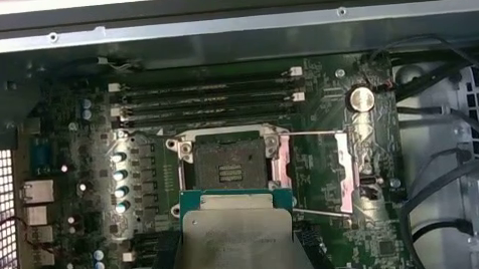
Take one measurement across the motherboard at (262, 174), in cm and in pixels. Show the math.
Real span: about 30.3 cm
Endpoints: (28, 178), (402, 172)
Apparent span = sqrt((402 - 28)^2 + (178 - 172)^2) = 374 px
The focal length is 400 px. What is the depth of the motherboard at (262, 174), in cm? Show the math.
Depth = focal length * real span / apparent span = 400 * 30.3 / 374 = 32.4 cm
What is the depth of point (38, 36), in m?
0.19
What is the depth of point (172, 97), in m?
0.34
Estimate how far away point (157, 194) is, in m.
0.33
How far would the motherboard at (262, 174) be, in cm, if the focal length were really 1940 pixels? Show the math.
Depth = focal length * real span / apparent span = 1940 * 30.3 / 374 = 157.2 cm
